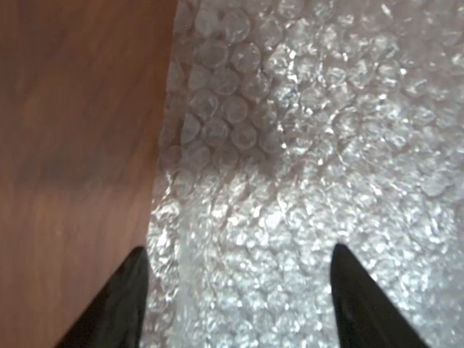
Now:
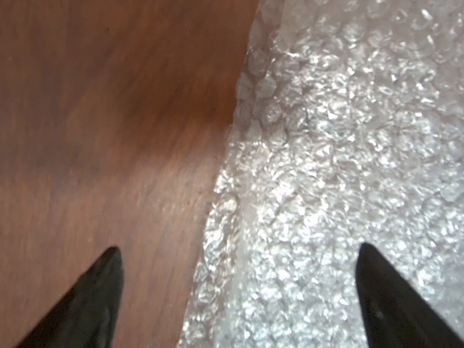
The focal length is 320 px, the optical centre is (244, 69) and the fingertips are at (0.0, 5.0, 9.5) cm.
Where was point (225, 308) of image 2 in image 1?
[177, 319]
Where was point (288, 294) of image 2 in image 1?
[250, 303]
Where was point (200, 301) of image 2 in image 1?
[151, 311]
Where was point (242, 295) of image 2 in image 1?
[198, 305]
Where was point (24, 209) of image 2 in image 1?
out of view
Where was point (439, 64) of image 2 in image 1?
[400, 37]
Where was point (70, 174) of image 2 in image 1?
[33, 164]
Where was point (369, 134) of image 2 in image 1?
[325, 123]
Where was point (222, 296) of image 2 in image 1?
[175, 306]
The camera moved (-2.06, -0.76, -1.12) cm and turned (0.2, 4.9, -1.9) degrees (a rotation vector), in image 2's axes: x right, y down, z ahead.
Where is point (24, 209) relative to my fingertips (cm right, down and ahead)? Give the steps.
Match in image 1: out of view, so can't triangulate
Depth ≈ 11.6 cm
Right of the camera ≈ -8.0 cm
Down from the camera ≈ 4.7 cm
From the fingertips = (right, down, depth) - fingertips = (-8.0, 4.7, 11.6) - (0.0, 5.0, 9.5) = (-8.0, -0.3, 2.1) cm
Between the fingers? no
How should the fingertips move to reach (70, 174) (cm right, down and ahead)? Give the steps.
Match in image 1: (33, 164)
Lens distortion: small
Without the rotation = (33, 164) rotated by (-0.2, -4.9, 1.9) degrees = (-12, 163)
Parallax in x = -12 - 70 = -82 px
Pixels from centre = -12 - 244 = -256 px
Depth = (focal length × move right - pixels from centre × move ahead) / parallax = (320 × (-2.06) - (-256) × (-1.12)) / (-82) = (-659.2 - 286.72) / (-82) = -945.92 / (-82) = 11.5 cm
Right of the camera ≈ -6.2 cm
Down from the camera ≈ 3.5 cm
From the fingertips = (right, down, depth) - fingertips = (-6.2, 3.5, 11.5) - (0.0, 5.0, 9.5) = (-6.2, -1.5, 2.0) cm
Between the fingers? no
